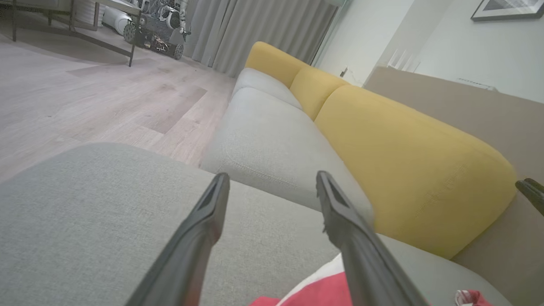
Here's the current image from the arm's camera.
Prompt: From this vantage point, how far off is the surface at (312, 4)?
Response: I'd estimate 3204 mm.

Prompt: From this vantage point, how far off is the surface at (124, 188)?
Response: I'd estimate 306 mm.

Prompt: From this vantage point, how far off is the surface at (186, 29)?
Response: I'd estimate 2937 mm.

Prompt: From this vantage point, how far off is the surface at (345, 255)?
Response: I'd estimate 73 mm.

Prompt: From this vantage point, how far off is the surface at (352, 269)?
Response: I'd estimate 67 mm.

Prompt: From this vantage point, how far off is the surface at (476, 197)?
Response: I'd estimate 611 mm.

